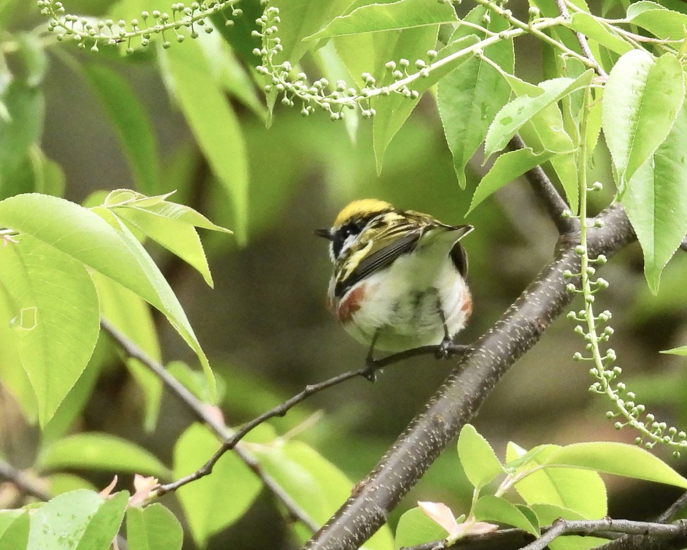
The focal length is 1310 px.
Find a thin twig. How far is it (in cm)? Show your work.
Location: (299, 399)
Edges: (157, 489), (467, 346)
Apparent span = √((467 − 157)² + (489 − 346)²) = 341 px
Physical span ≈ 11.2 cm
Distance = focal length × physical span ÷ apparent span = 1310 × 11.2 ÷ 341 = 43.0 cm
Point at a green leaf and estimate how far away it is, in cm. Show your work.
Location: (210, 123)
Edges: (178, 47), (244, 241)
Apparent span = √((244 − 178)² + (241 − 47)²) = 205 px
Physical span ≈ 8.4 cm
Distance = focal length × physical span ÷ apparent span = 1310 × 8.4 ÷ 205 = 53.7 cm
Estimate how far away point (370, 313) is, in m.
0.63
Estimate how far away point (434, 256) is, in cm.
59.5
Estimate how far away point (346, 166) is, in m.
0.75
